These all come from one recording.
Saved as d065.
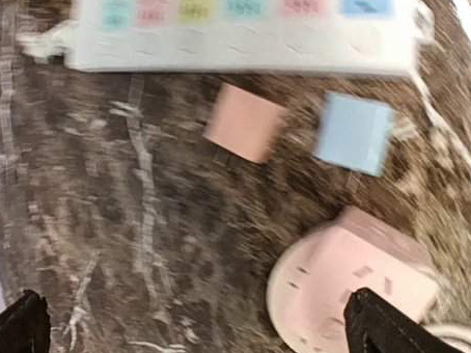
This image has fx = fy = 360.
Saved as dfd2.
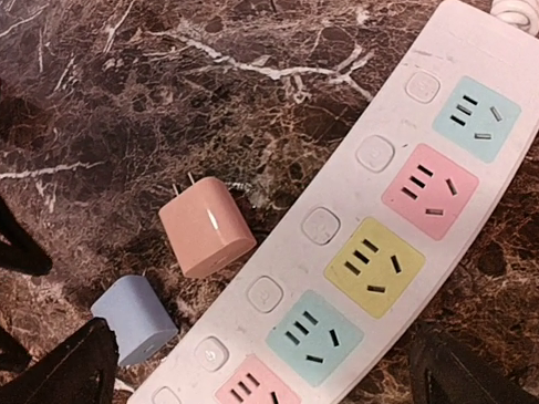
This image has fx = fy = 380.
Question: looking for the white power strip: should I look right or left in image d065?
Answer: Right

